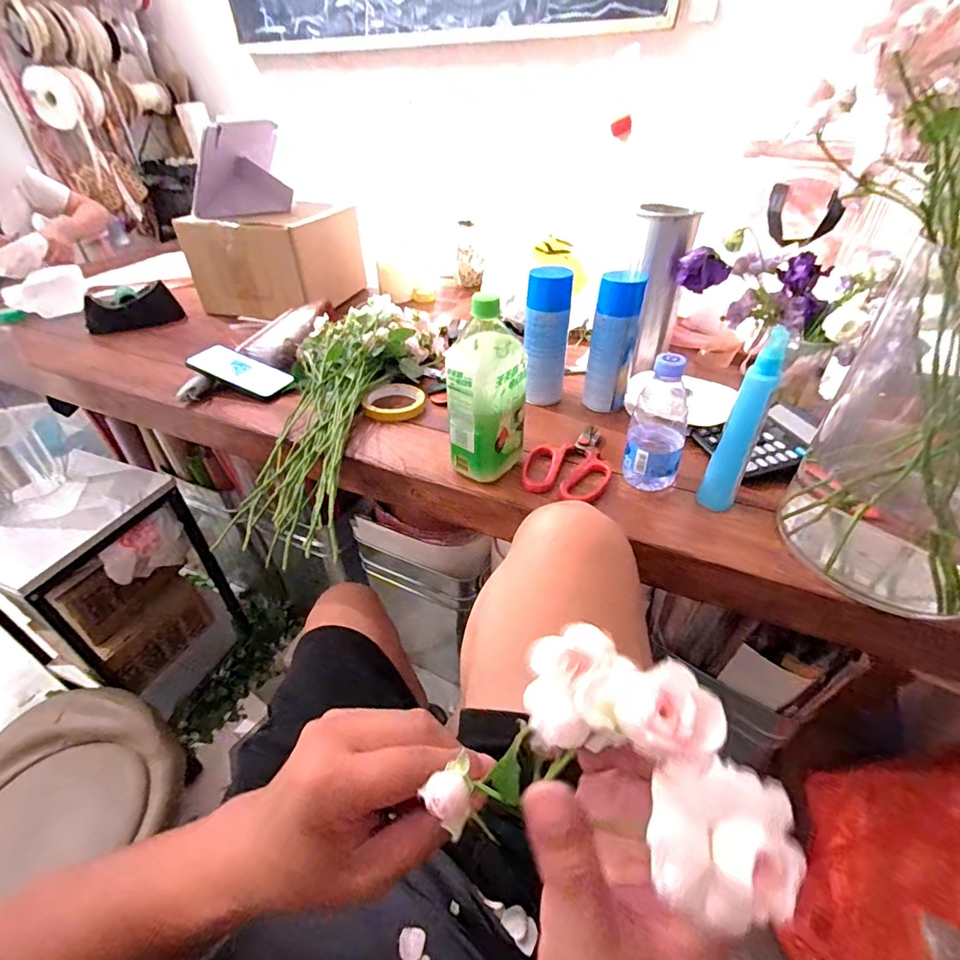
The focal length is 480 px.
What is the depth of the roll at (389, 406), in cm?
75.7
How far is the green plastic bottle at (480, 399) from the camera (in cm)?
57.7
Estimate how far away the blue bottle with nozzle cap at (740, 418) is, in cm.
51.5
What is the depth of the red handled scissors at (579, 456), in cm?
62.8
